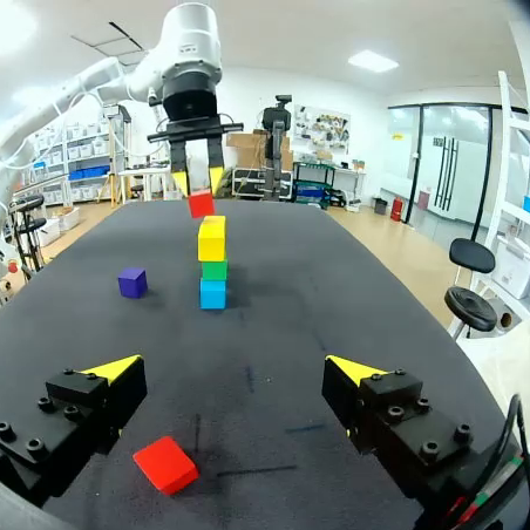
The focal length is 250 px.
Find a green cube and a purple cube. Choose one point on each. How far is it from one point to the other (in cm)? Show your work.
Green cube: pixel (213, 270), depth ≈ 30.0 cm
Purple cube: pixel (133, 280), depth ≈ 30.0 cm
Offset across the image ≈ 10.8 cm
Depth offset = 30.0 − 30.0 = 0.0 cm
Total distance = √(offset across the image² + depth offset²) = √(10.8² + 0.0²) = 10.8 cm
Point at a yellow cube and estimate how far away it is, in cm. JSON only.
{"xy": [213, 237], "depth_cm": 27.9}
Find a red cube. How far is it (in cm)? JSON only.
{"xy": [163, 462], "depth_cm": 11.3}
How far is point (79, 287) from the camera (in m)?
0.324
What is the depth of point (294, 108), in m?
3.879
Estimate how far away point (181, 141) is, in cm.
30.5
